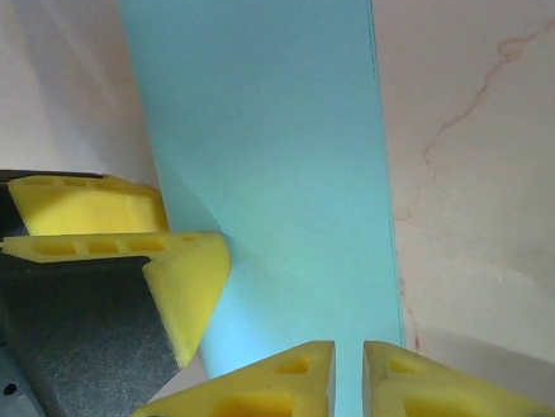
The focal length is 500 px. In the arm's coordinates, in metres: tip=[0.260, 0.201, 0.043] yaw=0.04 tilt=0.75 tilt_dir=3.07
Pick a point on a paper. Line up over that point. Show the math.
Paper: pixel (247, 15)
Where the gripper would land: (442, 293)
Gap right in the image ≈ -0.066 m
Gap up in the image ≈ 0.059 m
Image right, in the arm's axes = (cos(yaw), sin(yaw)) = (cos(0.04), sin(0.04)) = (0.999, 0.040)
Image up, in the arm's axes = (-sin(yaw), cos(yaw)) = (-0.040, 0.999)
Move = gap right × image right + gap up × image up = -0.066 × (0.999, 0.040) + 0.059 × (-0.040, 0.999) = (-0.068, 0.056) m
Goal = tip + move = (0.260, 0.201) + (-0.068, 0.056) = (0.192, 0.257) m
Length of the move = √((-0.068)² + 0.056²) = 0.088 m
Lined up before moving (within 0.02 m)? 0.088 ≥ 0.02, so no
